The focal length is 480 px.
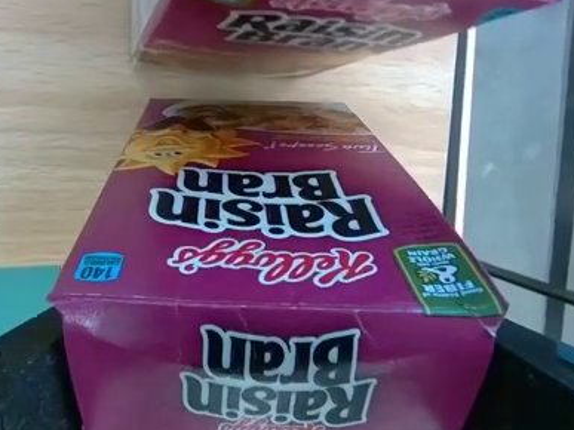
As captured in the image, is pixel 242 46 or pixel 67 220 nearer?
pixel 242 46

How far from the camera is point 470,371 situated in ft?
0.268

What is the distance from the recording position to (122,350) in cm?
7.1

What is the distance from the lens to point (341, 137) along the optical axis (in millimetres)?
142

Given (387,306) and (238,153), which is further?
(238,153)

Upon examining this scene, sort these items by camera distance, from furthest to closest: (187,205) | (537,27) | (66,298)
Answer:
(537,27), (187,205), (66,298)

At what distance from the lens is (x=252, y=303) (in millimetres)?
70

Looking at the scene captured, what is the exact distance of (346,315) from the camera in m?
0.072

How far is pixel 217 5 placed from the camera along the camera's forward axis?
9.7 centimetres

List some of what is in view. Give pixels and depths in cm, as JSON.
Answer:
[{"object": "Raisin Bran box", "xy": [281, 331], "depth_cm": 7.2}]

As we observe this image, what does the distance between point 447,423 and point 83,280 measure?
0.213 ft

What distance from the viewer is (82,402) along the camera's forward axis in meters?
0.077

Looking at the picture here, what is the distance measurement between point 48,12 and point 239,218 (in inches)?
5.32

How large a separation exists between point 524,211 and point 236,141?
154.1cm

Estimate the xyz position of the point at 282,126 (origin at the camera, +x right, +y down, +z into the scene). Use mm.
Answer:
(-2, -27, 148)

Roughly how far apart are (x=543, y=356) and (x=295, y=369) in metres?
0.036

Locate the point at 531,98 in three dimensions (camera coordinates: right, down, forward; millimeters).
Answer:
(685, -329, 1464)

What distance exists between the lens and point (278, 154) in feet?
0.414
